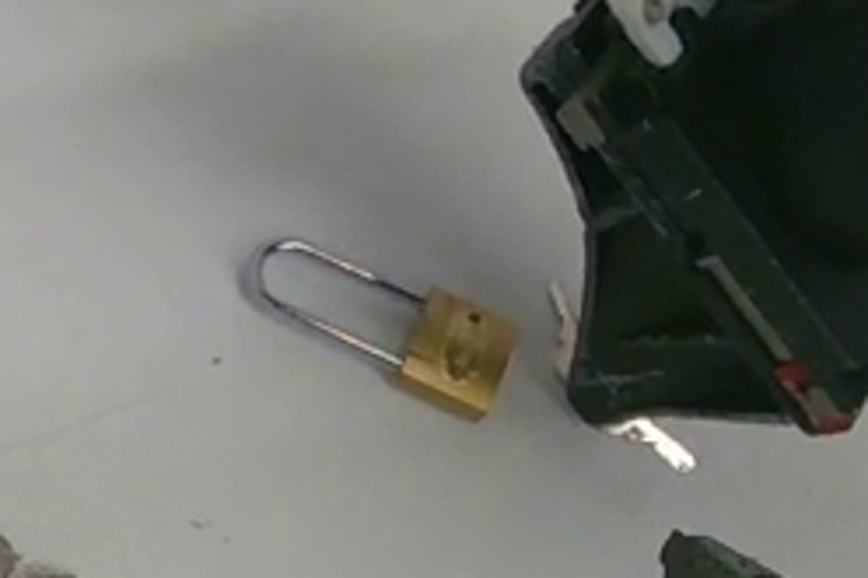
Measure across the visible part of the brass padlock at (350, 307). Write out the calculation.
True size: about 7.3 cm
Edge pixels: (252, 264), (501, 375)
Size in pixels = sqrt((501 - 252)^2 + (375 - 264)^2) = 273 px
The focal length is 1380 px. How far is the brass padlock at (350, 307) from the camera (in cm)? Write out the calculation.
Distance from the camera = focal length * true size / size in pixels = 1380 * 7.3 / 273 = 36.9 cm
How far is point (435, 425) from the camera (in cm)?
36.4
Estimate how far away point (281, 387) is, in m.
0.36
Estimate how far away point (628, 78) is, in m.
0.27
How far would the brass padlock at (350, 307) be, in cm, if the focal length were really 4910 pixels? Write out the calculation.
Distance from the camera = focal length * true size / size in pixels = 4910 * 7.3 / 273 = 131.3 cm
